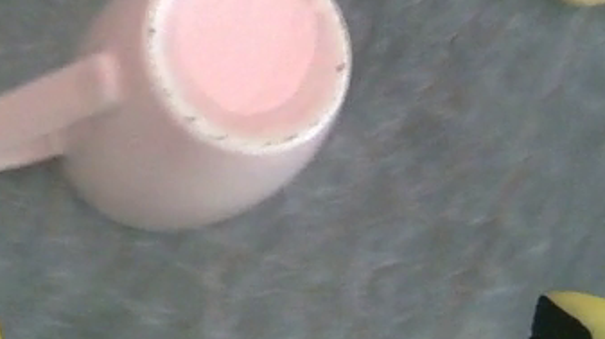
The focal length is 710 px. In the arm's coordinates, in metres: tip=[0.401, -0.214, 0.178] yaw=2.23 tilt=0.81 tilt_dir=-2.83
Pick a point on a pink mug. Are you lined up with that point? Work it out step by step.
Pink mug: pixel (220, 86)
Going straight down, the gripper lands at: (108, 305)
Error right in the image ≈ 0.011 m
Error up in the image ≈ 0.051 m
Image right, in the arm's axes = (cos(yaw), sin(yaw)) = (cos(2.23), sin(2.23)) = (-0.612, 0.790)
Image up, in the arm's axes = (-sin(yaw), cos(yaw)) = (-0.790, -0.612)
Move = error right * image right + error up * image up = 0.011 * (-0.612, 0.790) + 0.051 * (-0.790, -0.612) = (-0.047, -0.023) m
Target = tip + move = (0.401, -0.214) + (-0.047, -0.023) = (0.354, -0.237) m
Length of the move = sqrt((-0.047)^2 + (-0.023)^2) = 0.052 m
Lined up (within 0.02 m)? 0.052 >= 0.02, so no
